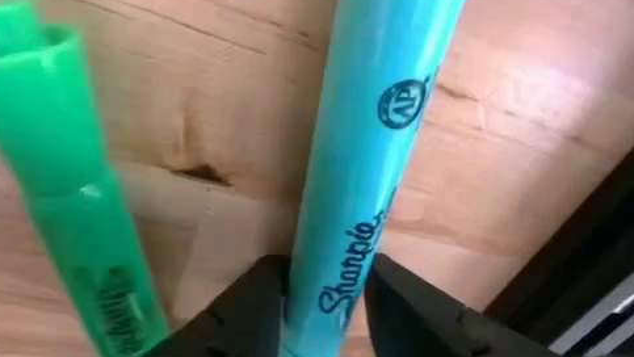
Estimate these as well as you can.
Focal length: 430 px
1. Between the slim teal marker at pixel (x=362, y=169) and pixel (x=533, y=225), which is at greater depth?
pixel (x=533, y=225)
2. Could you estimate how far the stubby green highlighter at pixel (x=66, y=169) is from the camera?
6.4 cm
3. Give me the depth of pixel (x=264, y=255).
10.0 cm
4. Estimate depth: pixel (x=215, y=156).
8.4 cm
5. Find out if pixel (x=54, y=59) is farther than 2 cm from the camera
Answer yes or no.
yes
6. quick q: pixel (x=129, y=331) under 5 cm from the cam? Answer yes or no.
no
